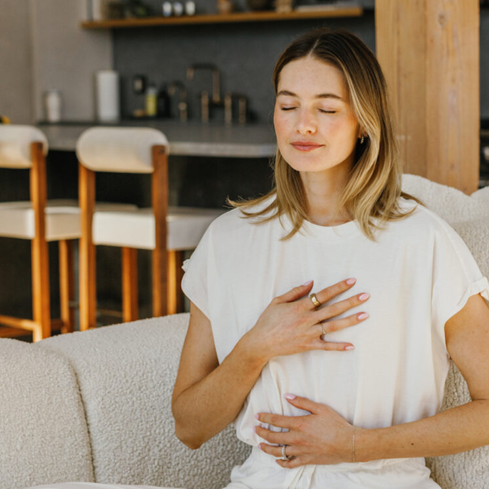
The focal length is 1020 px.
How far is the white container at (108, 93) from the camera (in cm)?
630.5
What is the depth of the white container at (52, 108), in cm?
603.5
